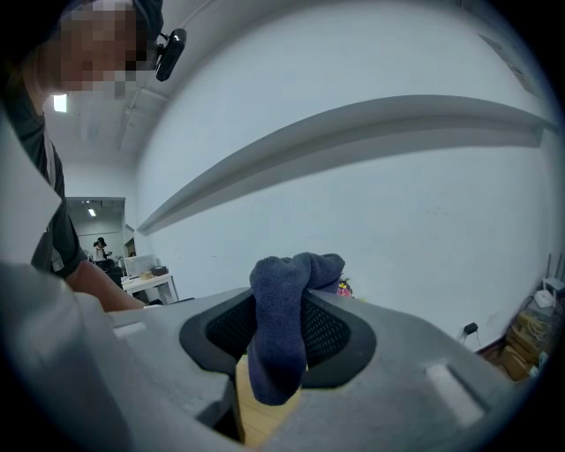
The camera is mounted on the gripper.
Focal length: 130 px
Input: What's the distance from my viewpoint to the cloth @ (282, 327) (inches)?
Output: 3 inches.
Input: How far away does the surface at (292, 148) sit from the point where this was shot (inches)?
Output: 23 inches.
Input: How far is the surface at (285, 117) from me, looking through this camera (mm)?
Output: 423 millimetres.
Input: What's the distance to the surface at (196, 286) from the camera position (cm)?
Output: 103 centimetres.
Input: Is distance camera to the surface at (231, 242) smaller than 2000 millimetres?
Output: Yes.
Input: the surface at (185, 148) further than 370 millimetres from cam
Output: Yes.
